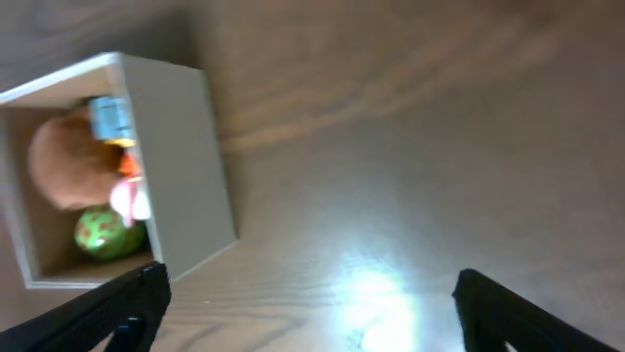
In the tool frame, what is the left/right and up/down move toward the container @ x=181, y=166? left 11.6 centimeters; down 3.9 centimeters
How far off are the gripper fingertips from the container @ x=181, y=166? 22.3 centimeters
